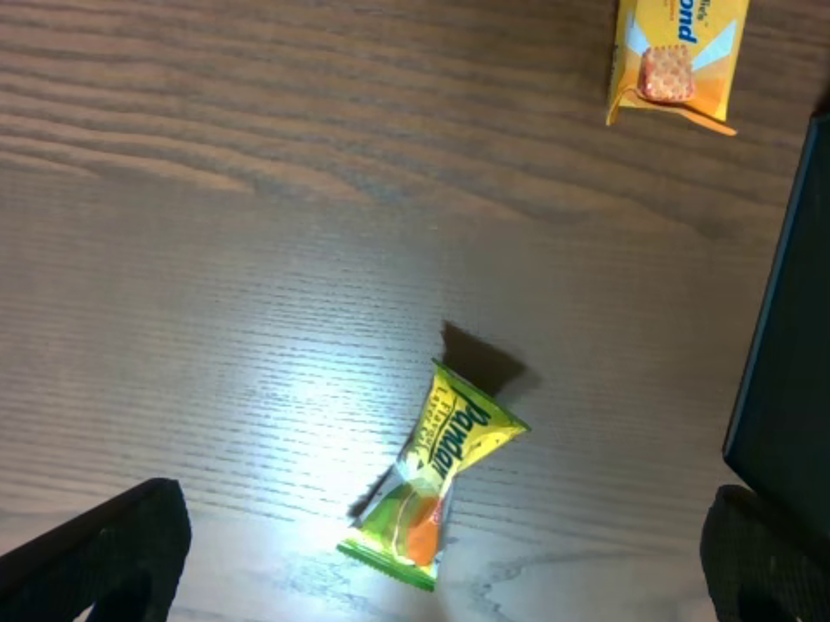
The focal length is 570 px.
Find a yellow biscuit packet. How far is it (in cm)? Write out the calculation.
Location: (678, 35)
Endpoints: (614, 57), (734, 67)
Size in pixels = √((734 - 614)² + (67 - 57)²) = 120 px
Actual size ≈ 5.1 cm
Depth = focal length · actual size / size in pixels = 570 · 5.1 / 120 = 24.2 cm
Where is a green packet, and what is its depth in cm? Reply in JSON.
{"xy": [393, 539], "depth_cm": 28.8}
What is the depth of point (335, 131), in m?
0.269
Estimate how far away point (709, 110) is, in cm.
24.5
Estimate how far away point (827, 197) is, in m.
0.259
